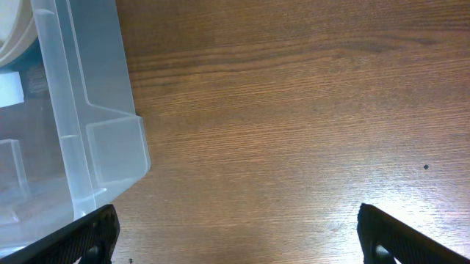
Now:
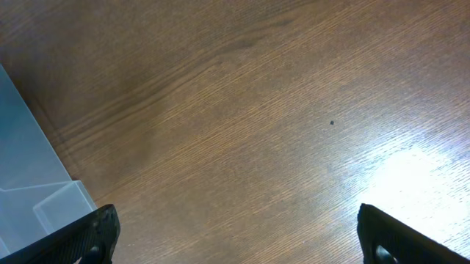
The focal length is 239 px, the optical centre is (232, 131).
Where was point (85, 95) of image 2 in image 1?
[181, 32]
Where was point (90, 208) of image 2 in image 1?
[142, 150]
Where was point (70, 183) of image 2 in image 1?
[133, 117]
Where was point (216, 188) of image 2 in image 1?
[277, 182]
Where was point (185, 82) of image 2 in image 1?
[292, 62]
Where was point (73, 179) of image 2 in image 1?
[136, 113]
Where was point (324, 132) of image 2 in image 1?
[414, 173]
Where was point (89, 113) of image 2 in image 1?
[178, 52]
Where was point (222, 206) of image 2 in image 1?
[275, 202]
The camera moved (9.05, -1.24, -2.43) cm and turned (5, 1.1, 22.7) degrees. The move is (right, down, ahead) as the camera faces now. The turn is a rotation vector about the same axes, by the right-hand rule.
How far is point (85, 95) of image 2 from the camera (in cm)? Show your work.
In image 1: (181, 32)
Lens distortion: small
Without the rotation = (181, 32) rotated by (-5, -1.1, -22.7) degrees = (148, 82)
Parallax in x = 148 - 85 = 63 px
Pixels from centre = 148 - 232 = -84 px
Depth = (focal length · move right - pixels from centre · move ahead) / parallax = (239 · 9.05 - (-84) · (-2.43)) / 63 = (2162.95 - 204.12) / 63 = 1958.83 / 63 = 31.1 cm
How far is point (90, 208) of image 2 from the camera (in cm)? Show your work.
In image 1: (142, 150)
Lens distortion: small
Without the rotation = (142, 150) rotated by (-5, -1.1, -22.7) degrees = (154, 206)
Parallax in x = 154 - 90 = 64 px
Pixels from centre = 154 - 232 = -78 px
Depth = (focal length · move right - pixels from centre · move ahead) / parallax = (239 · 9.05 - (-78) · (-2.43)) / 64 = (2162.95 - 189.54) / 64 = 1973.41 / 64 = 30.8 cm
